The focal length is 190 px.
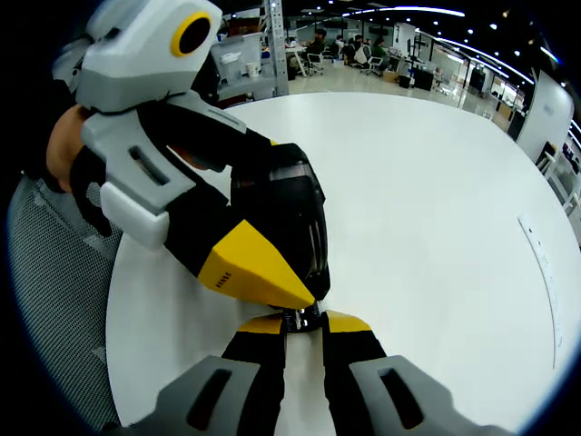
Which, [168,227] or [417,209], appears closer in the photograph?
[168,227]

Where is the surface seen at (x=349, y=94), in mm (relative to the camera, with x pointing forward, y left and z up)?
(384, -127, 315)

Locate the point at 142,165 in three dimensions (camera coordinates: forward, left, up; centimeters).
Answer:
(5.7, 6.4, 2.4)

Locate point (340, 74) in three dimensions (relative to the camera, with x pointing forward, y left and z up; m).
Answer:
(3.312, -0.965, 3.339)

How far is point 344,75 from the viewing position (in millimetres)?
3262

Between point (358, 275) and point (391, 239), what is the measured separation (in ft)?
0.16

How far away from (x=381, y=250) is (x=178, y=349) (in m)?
0.19

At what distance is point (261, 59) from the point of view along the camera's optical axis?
2.733ft

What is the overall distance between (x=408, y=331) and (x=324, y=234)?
10.5 cm

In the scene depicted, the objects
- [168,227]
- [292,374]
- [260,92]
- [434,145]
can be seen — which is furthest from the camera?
[260,92]

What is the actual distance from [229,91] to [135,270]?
35.91 inches

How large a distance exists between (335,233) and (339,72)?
199.38 inches

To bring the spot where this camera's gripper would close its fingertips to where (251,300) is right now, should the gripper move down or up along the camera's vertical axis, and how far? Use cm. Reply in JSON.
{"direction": "up", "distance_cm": 2.9}

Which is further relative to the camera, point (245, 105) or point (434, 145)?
point (245, 105)

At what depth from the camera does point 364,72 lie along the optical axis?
3.61 m

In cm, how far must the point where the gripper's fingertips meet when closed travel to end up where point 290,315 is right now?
1.7

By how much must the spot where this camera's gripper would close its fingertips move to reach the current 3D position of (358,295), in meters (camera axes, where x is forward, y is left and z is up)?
(0.006, -0.041, 0.008)

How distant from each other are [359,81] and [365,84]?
0.923 ft

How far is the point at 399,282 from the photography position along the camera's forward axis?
0.437 ft

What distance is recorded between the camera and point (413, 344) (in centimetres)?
10.3

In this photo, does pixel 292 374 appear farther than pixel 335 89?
No

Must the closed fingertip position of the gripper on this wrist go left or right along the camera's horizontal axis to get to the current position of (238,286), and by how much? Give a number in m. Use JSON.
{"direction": "left", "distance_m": 0.027}

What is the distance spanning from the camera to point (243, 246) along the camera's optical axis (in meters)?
0.07

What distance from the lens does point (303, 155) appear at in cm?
9.6

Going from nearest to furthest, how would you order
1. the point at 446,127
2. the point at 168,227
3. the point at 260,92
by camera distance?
the point at 168,227 → the point at 446,127 → the point at 260,92

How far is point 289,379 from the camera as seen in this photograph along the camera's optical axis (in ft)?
0.32

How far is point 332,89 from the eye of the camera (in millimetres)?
2580
